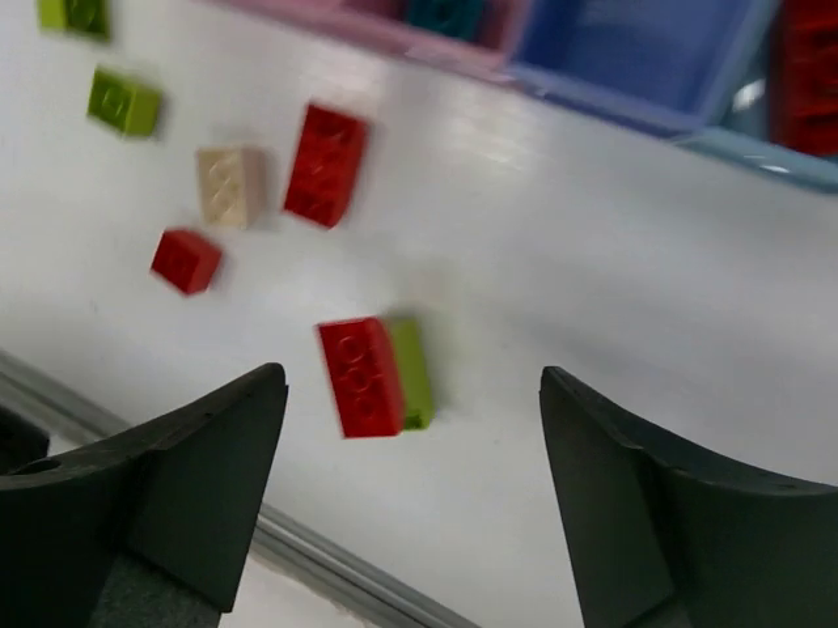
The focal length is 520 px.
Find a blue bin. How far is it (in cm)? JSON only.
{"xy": [652, 66], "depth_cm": 23.7}
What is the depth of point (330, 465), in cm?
35.3
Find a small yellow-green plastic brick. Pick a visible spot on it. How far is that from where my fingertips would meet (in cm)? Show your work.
Where the fingertips would meet: pixel (410, 376), depth: about 14.9 cm
Small yellow-green plastic brick: pixel (123, 104), depth: about 30.7 cm
Ahead = object depth - fingertip depth = 30.7 - 14.9 = 15.8 cm
Right of the fingertips: about -18.0 cm
Down from the fingertips: about -14.4 cm
Total distance = sqrt(ahead^2 + right^2 + down^2) = sqrt(15.8^2 + (-18.0)^2 + (-14.4)^2) = 27.9 cm
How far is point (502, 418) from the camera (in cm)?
30.8
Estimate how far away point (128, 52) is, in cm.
31.8
